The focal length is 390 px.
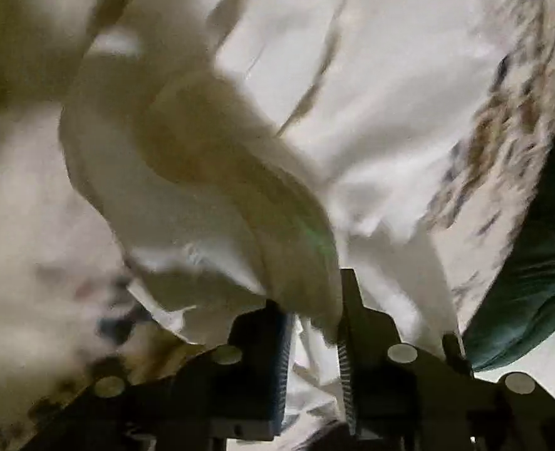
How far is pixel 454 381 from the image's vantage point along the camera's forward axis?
7.0 centimetres

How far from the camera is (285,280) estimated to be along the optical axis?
0.104 meters

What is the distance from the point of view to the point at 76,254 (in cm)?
15.7

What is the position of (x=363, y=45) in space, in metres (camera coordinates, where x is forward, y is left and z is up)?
(0.197, -0.048, 0.102)

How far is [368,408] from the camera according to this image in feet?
0.234

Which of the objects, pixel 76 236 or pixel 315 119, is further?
pixel 315 119

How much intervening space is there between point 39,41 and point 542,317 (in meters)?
1.370

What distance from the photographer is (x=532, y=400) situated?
61 mm

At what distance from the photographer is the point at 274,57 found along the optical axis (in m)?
0.163

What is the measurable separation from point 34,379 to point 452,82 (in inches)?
14.22

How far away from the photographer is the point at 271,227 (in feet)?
0.348

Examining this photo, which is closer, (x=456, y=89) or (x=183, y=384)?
(x=183, y=384)

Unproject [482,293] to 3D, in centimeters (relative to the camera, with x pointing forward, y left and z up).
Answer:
(93.4, -54.9, -19.9)

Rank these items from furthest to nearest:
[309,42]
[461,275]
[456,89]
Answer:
[461,275]
[456,89]
[309,42]

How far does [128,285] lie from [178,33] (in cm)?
11.9

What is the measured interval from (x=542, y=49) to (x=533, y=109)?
0.414 ft

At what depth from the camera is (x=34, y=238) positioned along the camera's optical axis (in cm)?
14.2

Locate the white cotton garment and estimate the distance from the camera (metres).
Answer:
[324, 55], 0.181 metres
